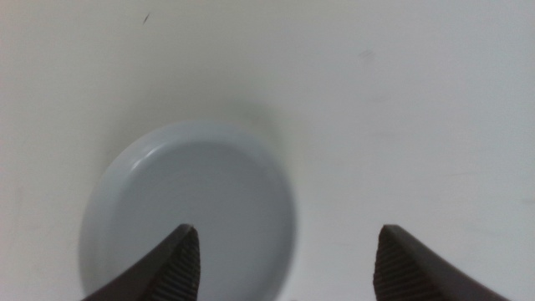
<question>Left or right of the claw is the white bowl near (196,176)?</question>
<answer>left</answer>
<question>Measured only along the gripper's pointing direction, how far away from the fingertips is the white bowl?</question>
<answer>7.8 in</answer>
